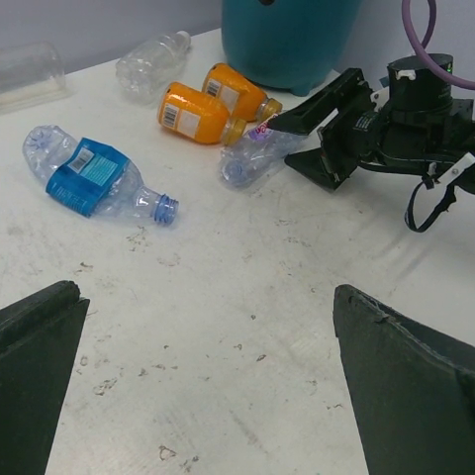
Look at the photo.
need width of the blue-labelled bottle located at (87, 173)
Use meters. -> about 0.089 meters
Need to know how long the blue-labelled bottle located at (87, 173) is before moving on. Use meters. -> about 0.208 meters
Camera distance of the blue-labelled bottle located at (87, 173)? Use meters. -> about 0.511 meters
